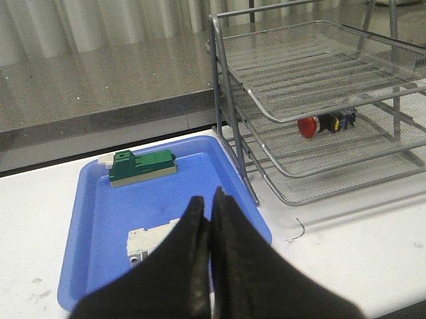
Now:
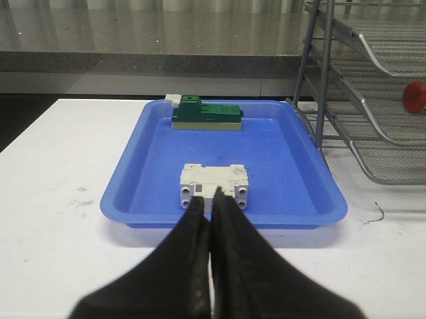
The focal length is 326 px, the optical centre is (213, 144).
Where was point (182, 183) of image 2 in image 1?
[129, 254]
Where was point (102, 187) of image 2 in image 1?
[56, 272]
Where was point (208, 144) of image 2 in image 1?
[149, 196]
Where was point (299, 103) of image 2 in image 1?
[223, 128]
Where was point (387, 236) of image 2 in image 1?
[308, 249]
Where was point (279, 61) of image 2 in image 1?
[197, 96]
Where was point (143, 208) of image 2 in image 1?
[99, 284]
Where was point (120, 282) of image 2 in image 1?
on the gripper
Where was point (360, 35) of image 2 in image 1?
[249, 91]
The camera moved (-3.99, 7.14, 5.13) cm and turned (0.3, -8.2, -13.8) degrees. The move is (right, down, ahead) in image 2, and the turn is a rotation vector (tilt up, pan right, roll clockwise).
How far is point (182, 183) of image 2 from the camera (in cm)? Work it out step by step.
Same point in image 1: (129, 254)
Lens distortion: small
Corrected for the turn = (129, 254) rotated by (-0.3, 8.2, 13.8) degrees = (154, 235)
Shift in y = 235 - 183 = 52 px
Pixels from centre = 235 - 144 = 91 px
Depth = (focal length · move down - pixels from centre · move ahead) / shift = (326 · 7.14 - 91 · 5.13) / 52 = (2327.64 - 466.83) / 52 = 1860.81 / 52 = 35.8 cm
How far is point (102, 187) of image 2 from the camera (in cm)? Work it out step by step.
Same point in image 1: (56, 272)
Lens distortion: small
Corrected for the turn = (56, 272) rotated by (-0.3, 8.2, 13.8) degrees = (86, 233)
Shift in y = 233 - 187 = 46 px
Pixels from centre = 233 - 144 = 89 px
Depth = (focal length · move down - pixels from centre · move ahead) / shift = (326 · 7.14 - 89 · 5.13) / 46 = (2327.64 - 456.57) / 46 = 1871.07 / 46 = 40.7 cm
